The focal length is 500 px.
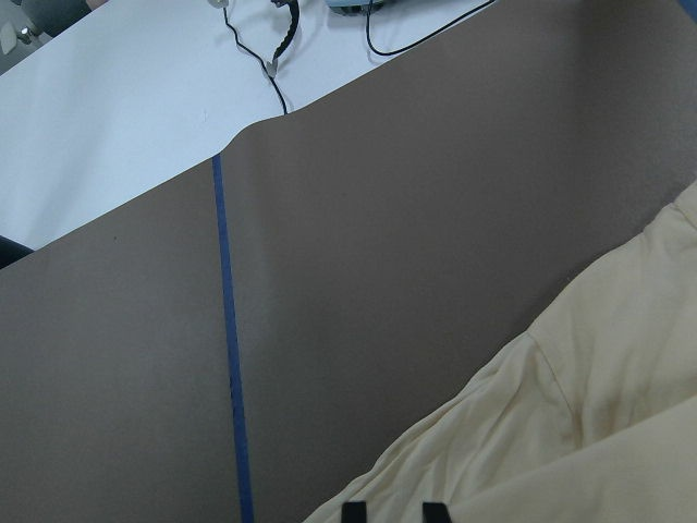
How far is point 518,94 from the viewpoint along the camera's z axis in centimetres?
37.8

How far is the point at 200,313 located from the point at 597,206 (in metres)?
0.313

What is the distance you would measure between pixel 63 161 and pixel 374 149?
2.132 ft

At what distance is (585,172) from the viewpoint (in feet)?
1.087

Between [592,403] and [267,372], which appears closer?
[592,403]

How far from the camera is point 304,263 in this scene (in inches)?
15.80

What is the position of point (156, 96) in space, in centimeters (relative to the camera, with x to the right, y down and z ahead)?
(-30.4, -25.7, 79.2)

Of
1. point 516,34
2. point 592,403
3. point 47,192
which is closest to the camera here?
point 592,403

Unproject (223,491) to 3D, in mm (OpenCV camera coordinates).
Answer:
(-88, 161, 350)

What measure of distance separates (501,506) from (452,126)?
10.48 inches

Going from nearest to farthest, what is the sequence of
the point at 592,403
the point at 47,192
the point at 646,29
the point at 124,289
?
the point at 592,403, the point at 646,29, the point at 124,289, the point at 47,192

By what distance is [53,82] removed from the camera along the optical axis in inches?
38.33

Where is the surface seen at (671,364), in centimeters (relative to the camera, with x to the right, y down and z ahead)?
(17.1, 5.6, 26.7)

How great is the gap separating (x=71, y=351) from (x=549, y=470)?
42.7cm

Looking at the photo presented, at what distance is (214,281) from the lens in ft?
1.428

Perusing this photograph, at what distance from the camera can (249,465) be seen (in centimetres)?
35.0

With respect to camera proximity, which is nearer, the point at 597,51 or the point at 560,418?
the point at 560,418

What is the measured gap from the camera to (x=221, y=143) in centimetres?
67.4

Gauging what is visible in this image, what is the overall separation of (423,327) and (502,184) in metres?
0.116

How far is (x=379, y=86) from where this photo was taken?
44.5 centimetres

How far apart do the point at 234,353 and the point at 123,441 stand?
0.119 m

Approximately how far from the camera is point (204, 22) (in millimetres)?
821

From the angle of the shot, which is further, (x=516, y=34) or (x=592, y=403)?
(x=516, y=34)
